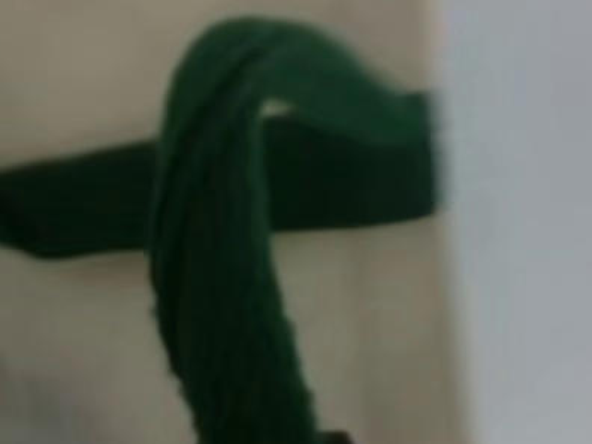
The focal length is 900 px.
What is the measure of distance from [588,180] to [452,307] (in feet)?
0.295

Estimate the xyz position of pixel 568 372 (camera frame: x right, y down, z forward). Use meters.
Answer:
(0.121, 0.067, 0.409)

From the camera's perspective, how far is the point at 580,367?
0.411 m

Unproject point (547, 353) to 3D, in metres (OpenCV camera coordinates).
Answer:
(0.111, 0.059, 0.407)

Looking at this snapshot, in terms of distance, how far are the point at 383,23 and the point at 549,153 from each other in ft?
0.313

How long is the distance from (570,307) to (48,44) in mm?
251

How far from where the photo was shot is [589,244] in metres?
0.417

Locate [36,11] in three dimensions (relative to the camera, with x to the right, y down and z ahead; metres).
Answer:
(-0.102, -0.082, 0.358)

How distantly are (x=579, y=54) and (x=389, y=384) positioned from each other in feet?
0.569

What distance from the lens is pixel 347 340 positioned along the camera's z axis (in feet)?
1.214

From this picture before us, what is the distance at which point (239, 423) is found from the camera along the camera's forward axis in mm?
93

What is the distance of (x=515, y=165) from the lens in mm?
409

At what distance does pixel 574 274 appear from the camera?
0.415 meters

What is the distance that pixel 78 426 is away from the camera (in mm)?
351

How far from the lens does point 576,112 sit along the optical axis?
1.379 feet

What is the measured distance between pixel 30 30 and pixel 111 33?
31mm

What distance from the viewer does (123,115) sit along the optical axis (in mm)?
362
